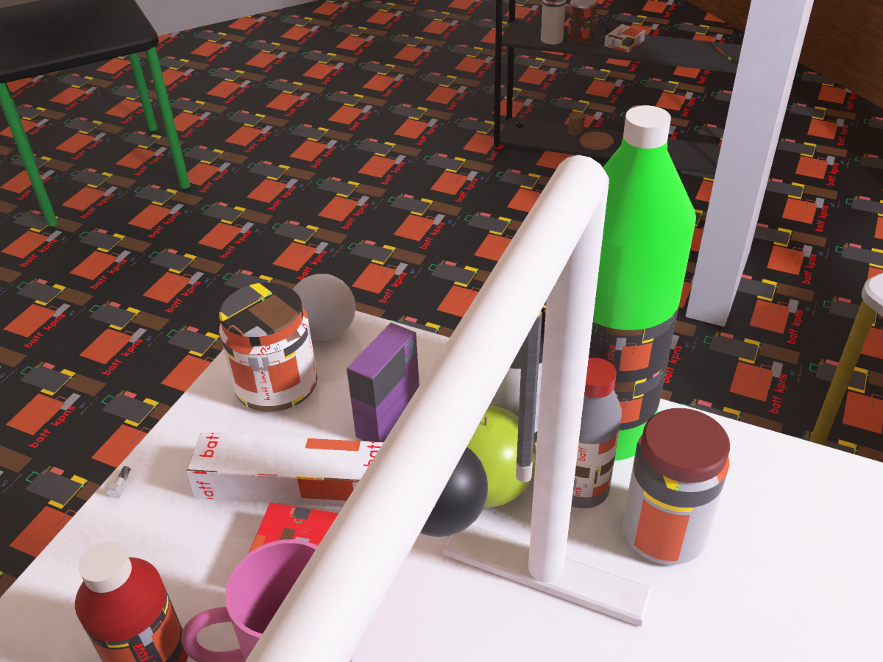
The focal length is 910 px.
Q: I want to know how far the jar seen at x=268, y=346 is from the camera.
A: about 0.791 meters
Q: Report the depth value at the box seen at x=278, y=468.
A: about 0.751 meters
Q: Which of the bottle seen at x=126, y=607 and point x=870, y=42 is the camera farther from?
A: point x=870, y=42
